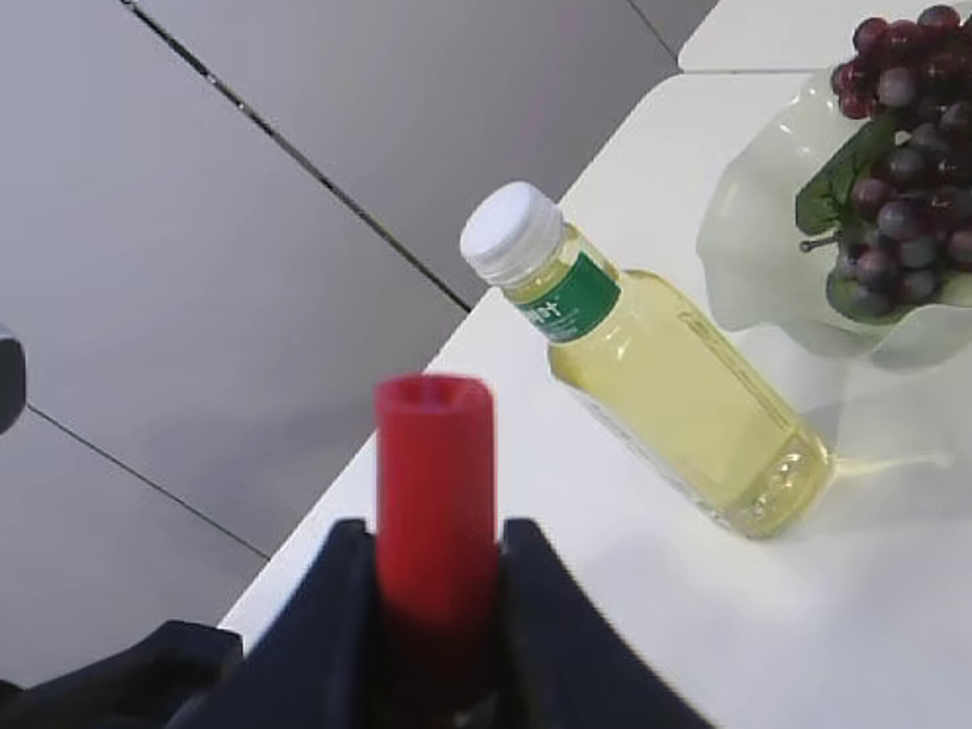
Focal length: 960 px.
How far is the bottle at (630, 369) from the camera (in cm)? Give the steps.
Actual size ≈ 6.2 cm
Endpoints: (592, 410), (692, 305)
Size in the image = √((692 - 592)² + (410 - 305)²) = 145 px
Depth = focal length · actual size / size in the image = 960 · 6.2 / 145 = 41.0 cm
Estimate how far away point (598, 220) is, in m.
0.748
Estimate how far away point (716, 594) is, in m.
0.456
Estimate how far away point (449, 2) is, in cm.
110.5
